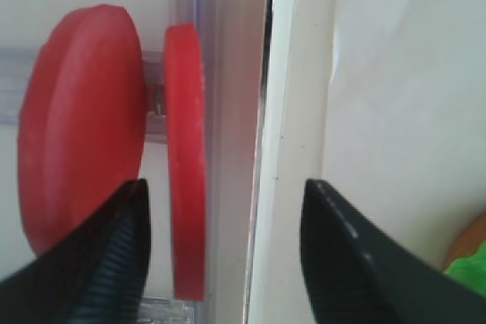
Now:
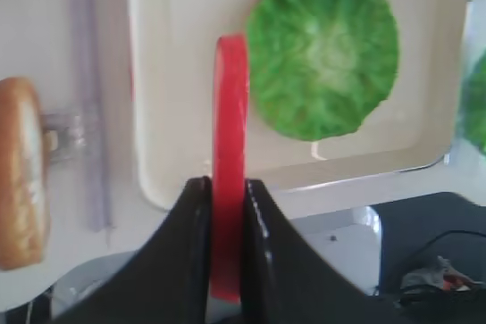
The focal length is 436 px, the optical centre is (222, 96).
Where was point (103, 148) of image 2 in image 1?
out of view
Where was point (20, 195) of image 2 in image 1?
out of view
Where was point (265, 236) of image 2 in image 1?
on the gripper
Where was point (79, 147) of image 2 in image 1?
out of view
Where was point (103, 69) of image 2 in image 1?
[215, 265]
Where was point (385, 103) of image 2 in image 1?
out of view
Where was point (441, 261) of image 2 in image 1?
out of view
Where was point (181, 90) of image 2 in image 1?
hidden
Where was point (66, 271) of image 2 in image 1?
out of view
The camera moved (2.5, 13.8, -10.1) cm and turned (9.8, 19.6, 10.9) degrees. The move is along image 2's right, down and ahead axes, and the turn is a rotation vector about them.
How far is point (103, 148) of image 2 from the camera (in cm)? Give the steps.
Match in image 1: out of view, so can't triangulate
Estimated depth ≈ 29.3 cm
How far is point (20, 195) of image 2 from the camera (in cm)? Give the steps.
Match in image 1: out of view, so can't triangulate
Estimated depth ≈ 18.9 cm
